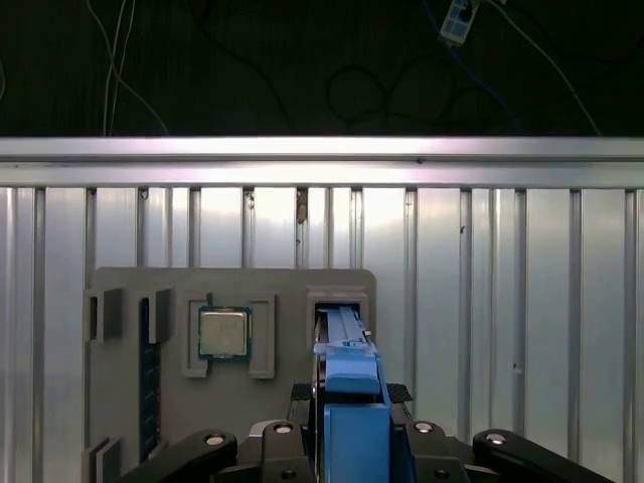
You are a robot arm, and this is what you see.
1. Are the camera and the small square chip at x=223, y=333 more than 0.1 metres apart? Answer yes or no.
yes
2. Are the camera and the surface at x=446, y=109 more than 2.2 metres apart? Answer yes or no.
no
3. Are the camera and the surface at x=274, y=368 more than 0.6 metres apart? Answer yes or no.
no
4. Are the camera and the surface at x=381, y=398 more than 0.2 metres apart? Answer yes or no.
no
5. Are the camera and the surface at x=595, y=130 more than 0.8 metres apart? Answer yes or no.
yes
6. Are the camera and the surface at x=275, y=190 more than 0.1 metres apart? Answer yes or no.
yes
7. Range to the surface at x=261, y=178, in metres? No need to be exact. Tell me briefly.
0.30 metres from the camera.
8. Give an estimate of the distance between the surface at x=595, y=130 and the small square chip at x=223, y=333. Answer in metres. No need to be exact. Tell me briefly.
Just about 1.23 metres.
